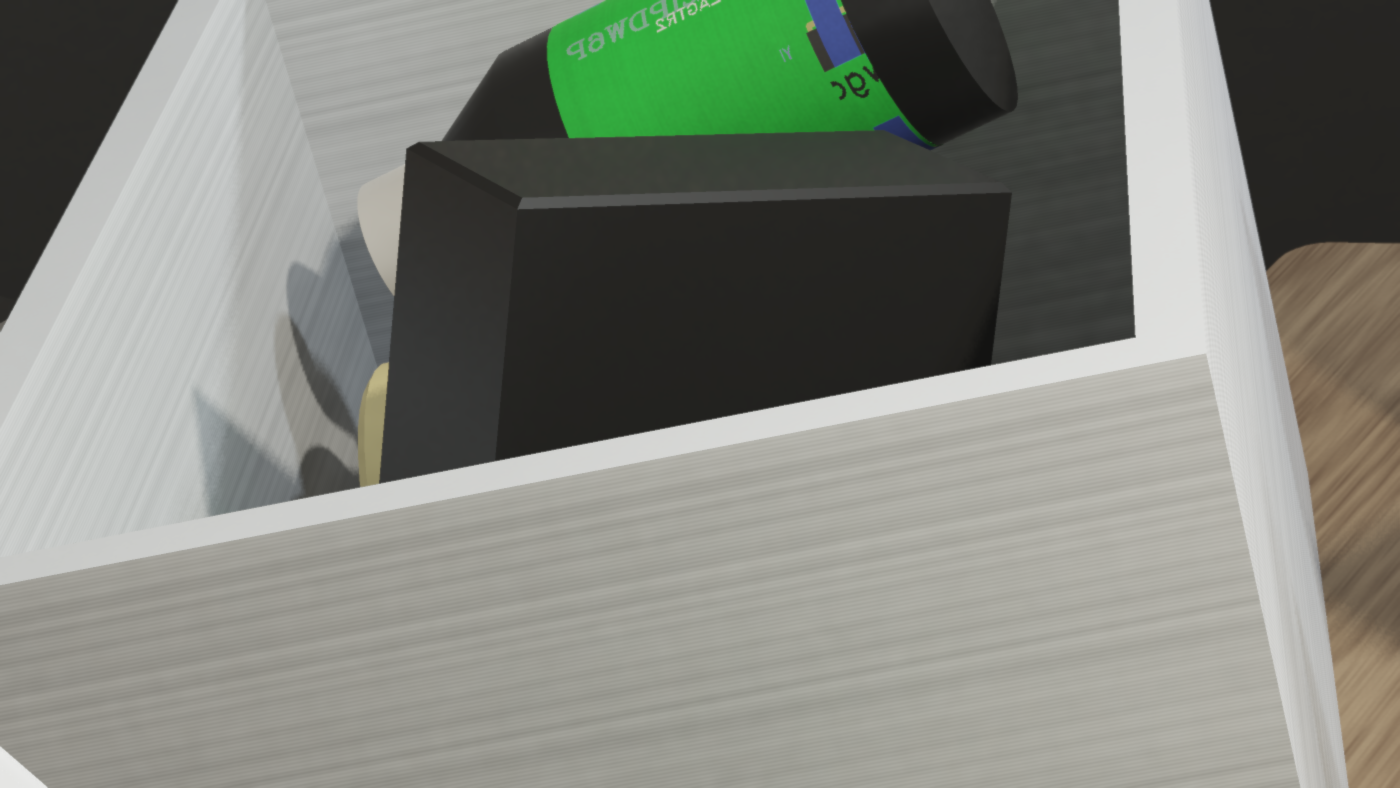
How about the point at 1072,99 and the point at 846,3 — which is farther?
the point at 1072,99

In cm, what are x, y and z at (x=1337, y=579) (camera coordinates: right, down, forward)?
(13.2, 3.8, 87.5)

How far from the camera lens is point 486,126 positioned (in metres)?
0.80

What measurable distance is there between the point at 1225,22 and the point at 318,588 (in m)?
2.72

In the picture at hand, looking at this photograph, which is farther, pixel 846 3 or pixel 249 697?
pixel 846 3

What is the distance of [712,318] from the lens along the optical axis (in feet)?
2.27

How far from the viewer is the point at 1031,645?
0.60 meters

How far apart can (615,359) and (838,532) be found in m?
0.10

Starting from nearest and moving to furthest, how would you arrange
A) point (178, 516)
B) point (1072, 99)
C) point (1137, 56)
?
point (1137, 56), point (178, 516), point (1072, 99)

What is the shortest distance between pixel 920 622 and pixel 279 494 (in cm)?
24.4

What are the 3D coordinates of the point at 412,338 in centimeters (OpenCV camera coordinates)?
(-4.8, -0.9, 70.4)

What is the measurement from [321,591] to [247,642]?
1.4 cm

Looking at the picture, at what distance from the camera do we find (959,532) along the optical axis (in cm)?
59.8

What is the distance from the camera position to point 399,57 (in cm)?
88.5

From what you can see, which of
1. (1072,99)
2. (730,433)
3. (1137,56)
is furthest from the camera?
(1072,99)

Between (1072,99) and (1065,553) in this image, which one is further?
(1072,99)

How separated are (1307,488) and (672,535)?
32.8 cm

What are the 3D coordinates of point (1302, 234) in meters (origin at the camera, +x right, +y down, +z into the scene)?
(0.408, -0.108, 2.871)

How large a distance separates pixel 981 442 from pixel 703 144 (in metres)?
0.14

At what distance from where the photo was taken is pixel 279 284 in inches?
33.46

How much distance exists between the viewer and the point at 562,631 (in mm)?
609

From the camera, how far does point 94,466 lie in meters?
0.71

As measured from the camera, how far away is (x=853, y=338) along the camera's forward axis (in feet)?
2.32
